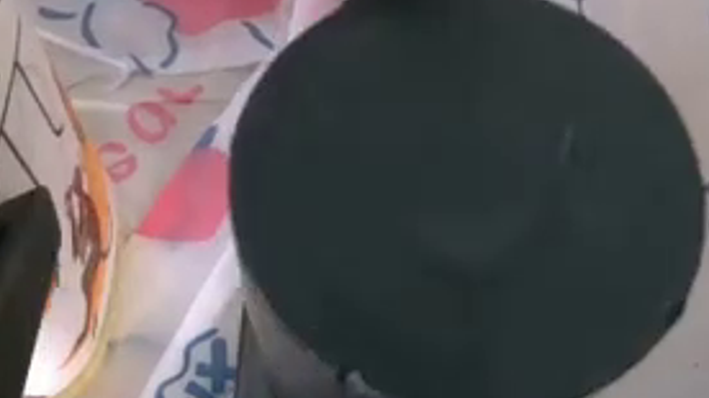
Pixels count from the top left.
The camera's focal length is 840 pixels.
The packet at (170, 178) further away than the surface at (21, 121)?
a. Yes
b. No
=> a
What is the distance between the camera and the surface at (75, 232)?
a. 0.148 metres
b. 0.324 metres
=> a
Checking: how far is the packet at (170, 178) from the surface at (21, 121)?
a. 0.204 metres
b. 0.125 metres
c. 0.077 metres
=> c
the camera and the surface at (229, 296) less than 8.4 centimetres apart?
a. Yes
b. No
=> b
